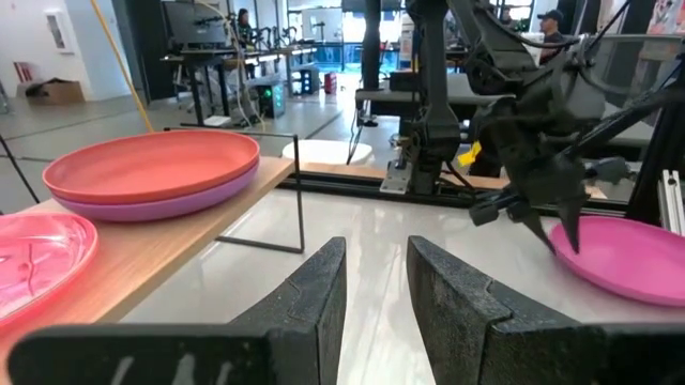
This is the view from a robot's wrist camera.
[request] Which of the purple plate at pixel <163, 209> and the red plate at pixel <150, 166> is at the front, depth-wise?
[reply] purple plate
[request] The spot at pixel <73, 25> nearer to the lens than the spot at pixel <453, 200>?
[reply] No.
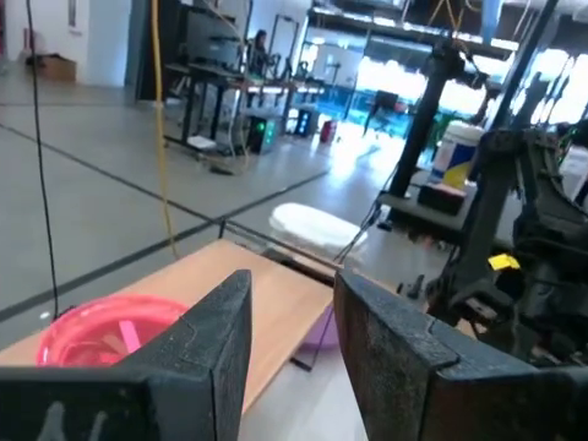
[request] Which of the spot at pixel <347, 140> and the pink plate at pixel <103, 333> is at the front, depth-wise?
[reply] pink plate at pixel <103, 333>
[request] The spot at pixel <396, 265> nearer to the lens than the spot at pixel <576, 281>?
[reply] No.
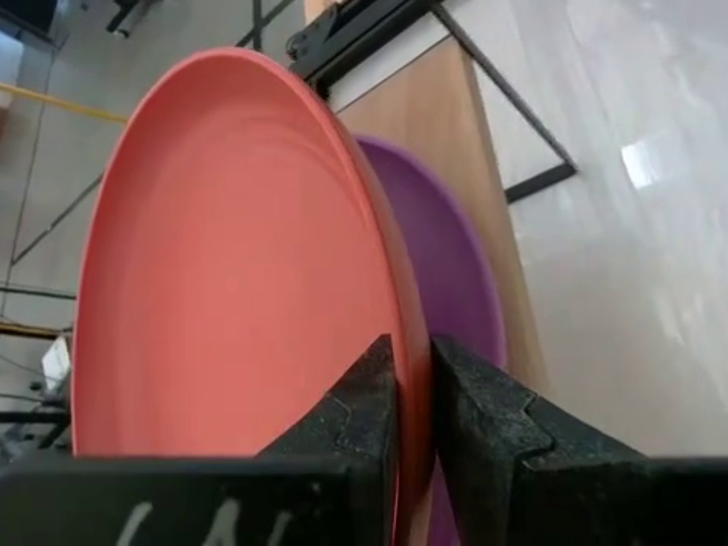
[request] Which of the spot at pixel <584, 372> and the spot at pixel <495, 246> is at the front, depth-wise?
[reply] spot at pixel <495, 246>
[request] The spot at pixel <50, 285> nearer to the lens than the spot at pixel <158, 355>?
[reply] No.
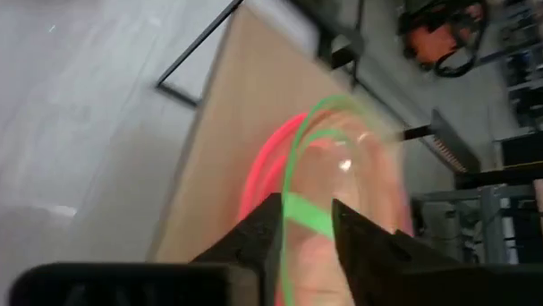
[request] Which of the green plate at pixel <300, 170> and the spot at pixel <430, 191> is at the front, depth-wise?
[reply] green plate at pixel <300, 170>
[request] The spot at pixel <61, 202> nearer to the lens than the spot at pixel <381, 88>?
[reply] Yes.
